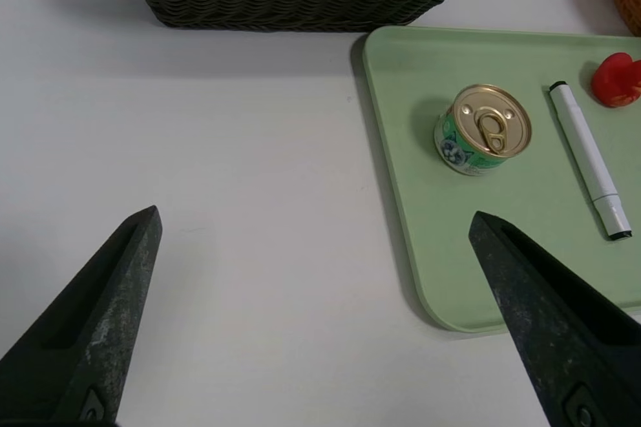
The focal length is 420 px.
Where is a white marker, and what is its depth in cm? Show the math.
Pixel: (585, 159)
Edge pixels: (557, 85), (622, 238)
Span in pixels = sqrt((622 - 557)^2 + (238 - 85)^2) = 166 px
True span ≈ 14.8 cm
Depth = focal length * true span / span in pixels = 420 * 14.8 / 166 = 37.4 cm
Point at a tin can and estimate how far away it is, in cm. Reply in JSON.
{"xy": [483, 128], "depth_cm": 31.3}
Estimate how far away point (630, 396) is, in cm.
6.7
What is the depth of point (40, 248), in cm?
26.0
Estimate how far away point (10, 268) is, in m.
0.253
